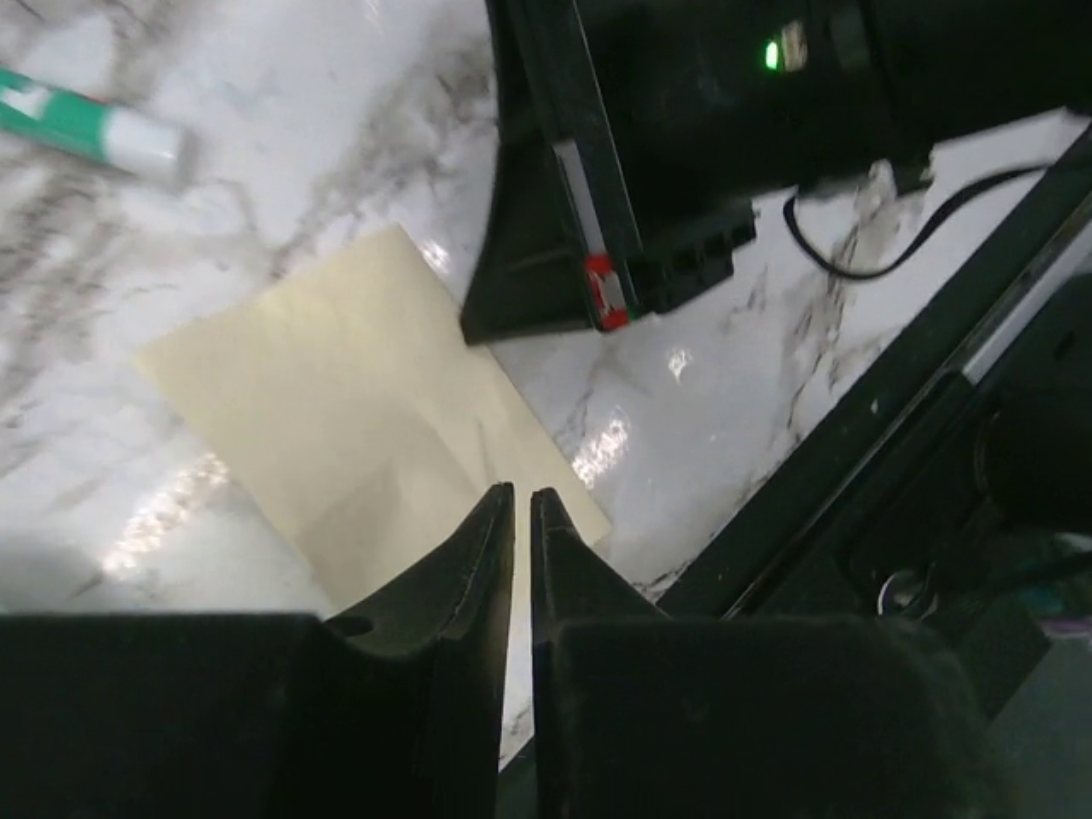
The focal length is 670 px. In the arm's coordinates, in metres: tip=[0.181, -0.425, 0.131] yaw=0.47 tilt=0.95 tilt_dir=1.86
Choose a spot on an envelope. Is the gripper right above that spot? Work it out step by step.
Envelope: pixel (338, 393)
Spot straight below the gripper: (465, 481)
Gap right in the image ~ -0.047 m
Gap up in the image ~ 0.034 m
Image right, in the arm's axes = (cos(yaw), sin(yaw)) = (cos(0.47), sin(0.47)) = (0.892, 0.453)
Image up, in the arm's axes = (-sin(yaw), cos(yaw)) = (-0.453, 0.892)
Move = gap right * image right + gap up * image up = -0.047 * (0.892, 0.453) + 0.034 * (-0.453, 0.892) = (-0.057, 0.009) m
New position = tip + move = (0.181, -0.425) + (-0.057, 0.009) = (0.124, -0.416) m
Length of the move = sqrt((-0.057)**2 + 0.009**2) = 0.058 m
Lined up (within 0.02 m)? 0.058 >= 0.02, so no
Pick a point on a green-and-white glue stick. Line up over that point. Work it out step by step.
Green-and-white glue stick: pixel (58, 118)
Spot straight below the gripper: (465, 481)
Gap right in the image ~ -0.132 m
Gap up in the image ~ 0.118 m
Image right, in the arm's axes = (cos(yaw), sin(yaw)) = (cos(0.47), sin(0.47)) = (0.892, 0.453)
Image up, in the arm's axes = (-sin(yaw), cos(yaw)) = (-0.453, 0.892)
Move = gap right * image right + gap up * image up = -0.132 * (0.892, 0.453) + 0.118 * (-0.453, 0.892) = (-0.171, 0.045) m
New position = tip + move = (0.181, -0.425) + (-0.171, 0.045) = (0.010, -0.380) m
Length of the move = sqrt((-0.171)**2 + 0.045**2) = 0.177 m
Lined up already (within 0.02 m)? 0.177 >= 0.02, so no
